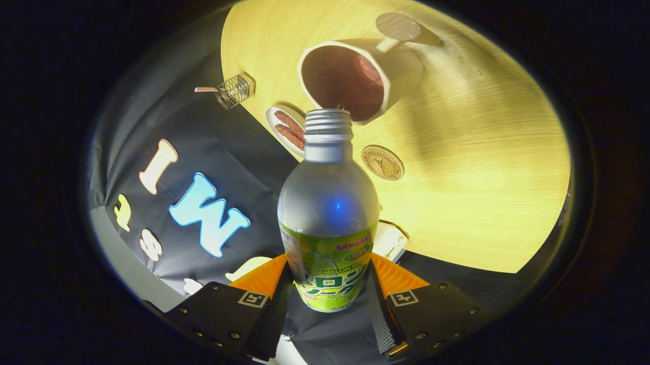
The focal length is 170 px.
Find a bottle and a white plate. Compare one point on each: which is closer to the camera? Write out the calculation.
Bottle: at (329, 218), depth ≈ 7.9 cm
White plate: at (273, 121), depth ≈ 46.2 cm
Comparison: 7.9 < 46.2
Closer: bottle
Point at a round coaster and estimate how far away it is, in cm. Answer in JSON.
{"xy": [382, 162], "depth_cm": 31.5}
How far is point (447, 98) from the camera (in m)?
0.132
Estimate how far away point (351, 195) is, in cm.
8.3
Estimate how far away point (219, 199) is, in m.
0.595
